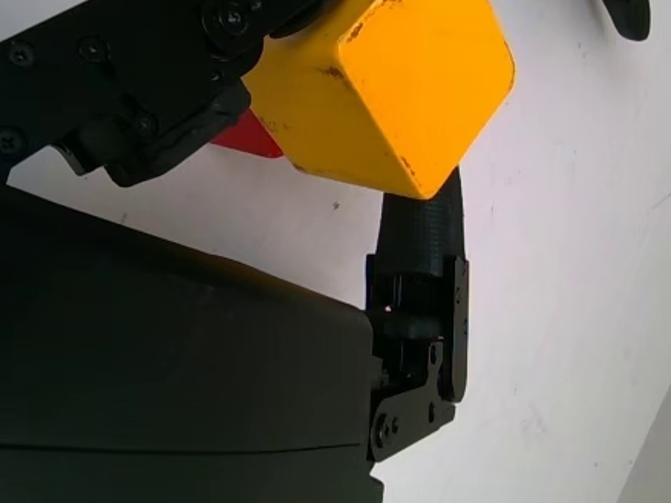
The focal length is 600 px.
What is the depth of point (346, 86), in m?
0.126
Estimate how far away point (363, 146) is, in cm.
14.2
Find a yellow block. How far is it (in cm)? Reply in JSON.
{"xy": [392, 71], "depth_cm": 12.9}
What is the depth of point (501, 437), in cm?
39.4
